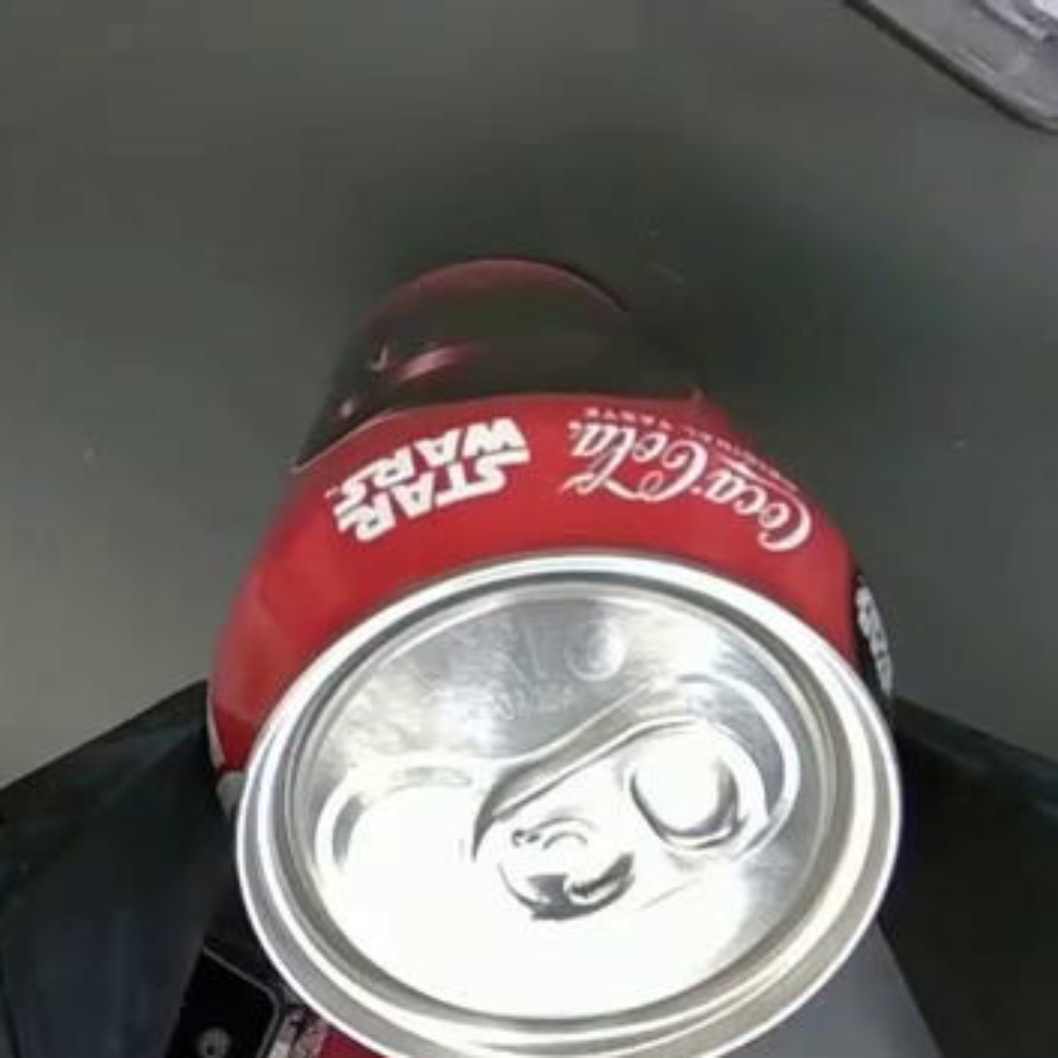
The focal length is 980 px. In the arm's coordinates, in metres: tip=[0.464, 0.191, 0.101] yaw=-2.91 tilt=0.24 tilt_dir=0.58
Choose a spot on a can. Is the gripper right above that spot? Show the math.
Can: pixel (552, 672)
Where the gripper would land: (539, 714)
Gap right in the image ≈ 0.003 m
Gap up in the image ≈ 0.018 m
Image right, in the arm's axes = (cos(yaw), sin(yaw)) = (cos(-2.91), sin(-2.91)) = (-0.973, -0.230)
Image up, in the arm's axes = (-sin(yaw), cos(yaw)) = (0.230, -0.973)
Move = gap right × image right + gap up × image up = 0.003 × (-0.973, -0.230) + 0.018 × (0.230, -0.973) = (0.001, -0.018) m
Goal = tip + move = (0.464, 0.191) + (0.001, -0.018) = (0.465, 0.173) m
Length of the move = √(0.001² + (-0.018)²) = 0.018 m
Lined up (within 0.02 m)? 0.018 < 0.02, so yes
